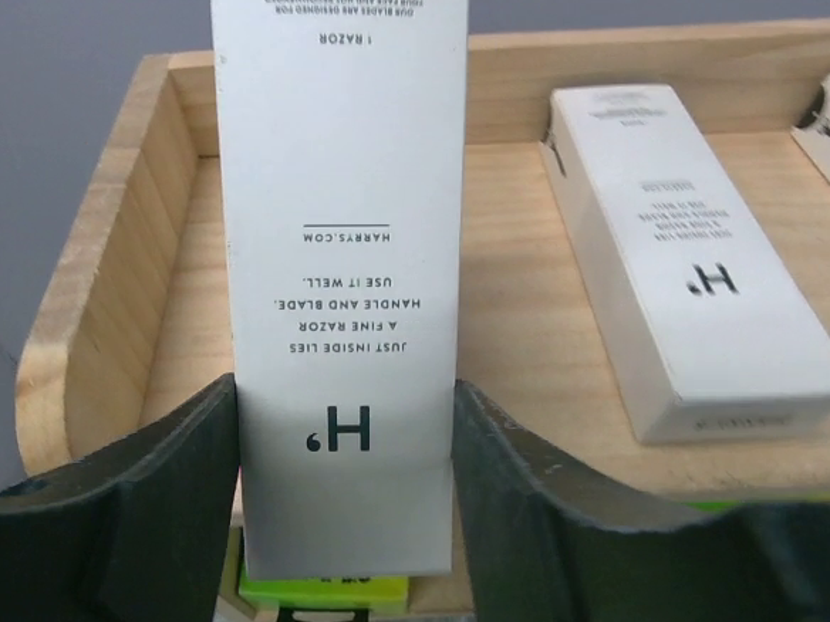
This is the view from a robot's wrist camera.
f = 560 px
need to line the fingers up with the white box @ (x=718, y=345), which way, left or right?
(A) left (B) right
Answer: B
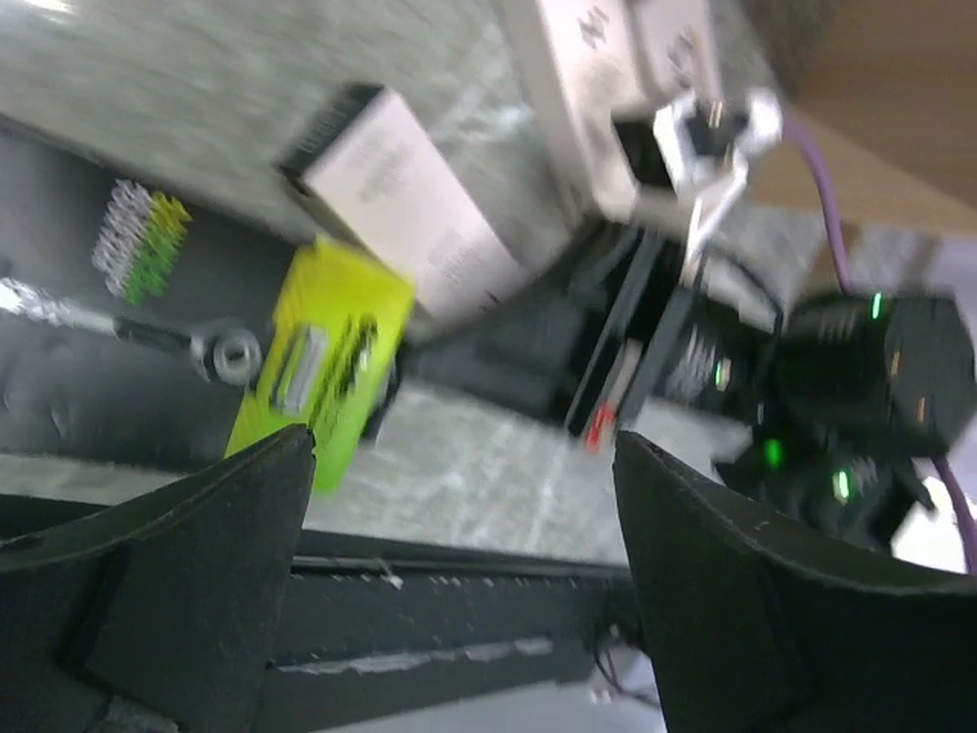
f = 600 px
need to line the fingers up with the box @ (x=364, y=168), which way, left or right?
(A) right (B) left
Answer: B
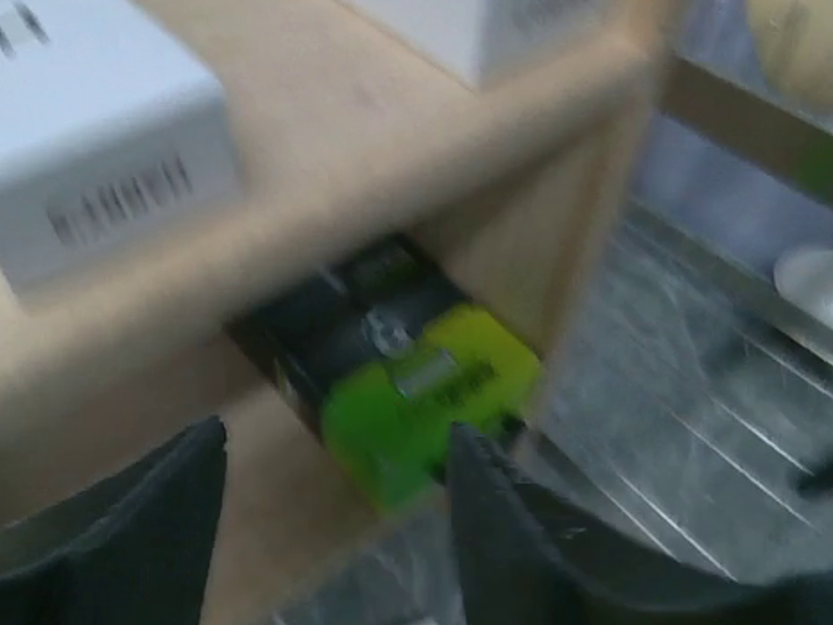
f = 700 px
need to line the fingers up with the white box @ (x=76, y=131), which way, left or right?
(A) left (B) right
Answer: A
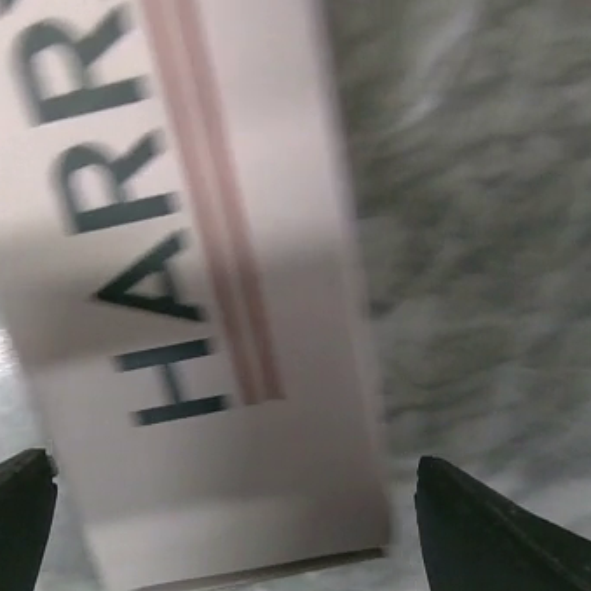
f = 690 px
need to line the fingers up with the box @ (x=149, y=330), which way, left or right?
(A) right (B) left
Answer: B
